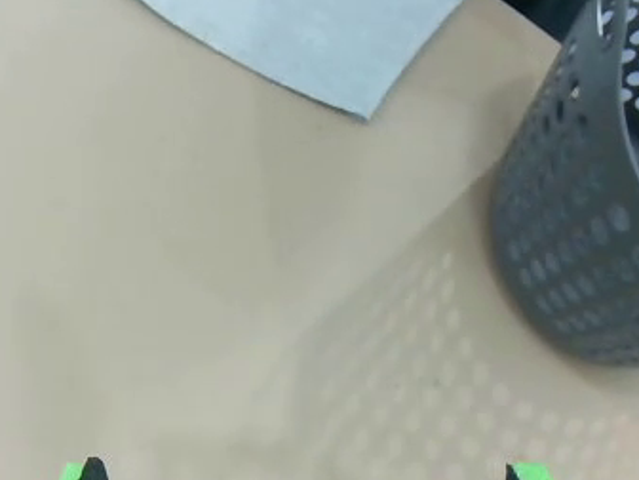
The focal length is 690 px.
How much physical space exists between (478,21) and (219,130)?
0.234 meters

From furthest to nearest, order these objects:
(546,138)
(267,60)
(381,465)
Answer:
1. (267,60)
2. (381,465)
3. (546,138)

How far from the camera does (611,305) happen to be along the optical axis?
0.351 m

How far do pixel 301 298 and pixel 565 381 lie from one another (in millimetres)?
193

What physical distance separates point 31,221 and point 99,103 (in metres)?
0.096

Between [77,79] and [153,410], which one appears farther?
[77,79]

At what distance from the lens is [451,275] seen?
0.463 metres

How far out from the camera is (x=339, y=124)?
0.485 m

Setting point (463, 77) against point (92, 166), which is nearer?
point (92, 166)

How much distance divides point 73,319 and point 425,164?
262 mm

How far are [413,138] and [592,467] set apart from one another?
266 mm

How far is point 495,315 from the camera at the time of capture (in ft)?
1.503

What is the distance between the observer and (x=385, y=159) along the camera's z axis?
1.582 feet

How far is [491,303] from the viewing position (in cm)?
46.1

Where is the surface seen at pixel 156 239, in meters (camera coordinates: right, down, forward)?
(-0.105, -0.001, 0.437)

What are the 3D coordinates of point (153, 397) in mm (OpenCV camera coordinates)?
(-102, 95, 405)

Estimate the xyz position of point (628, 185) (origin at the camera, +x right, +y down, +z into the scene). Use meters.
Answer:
(0.136, -0.025, 0.284)

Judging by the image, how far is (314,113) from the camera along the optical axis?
0.484m

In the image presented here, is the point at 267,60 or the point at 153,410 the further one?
the point at 267,60

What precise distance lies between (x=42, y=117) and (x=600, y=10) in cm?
36.0

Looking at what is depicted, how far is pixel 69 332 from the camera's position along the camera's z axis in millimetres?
408

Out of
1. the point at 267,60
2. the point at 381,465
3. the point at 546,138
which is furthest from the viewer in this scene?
the point at 267,60

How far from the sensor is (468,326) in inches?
17.83
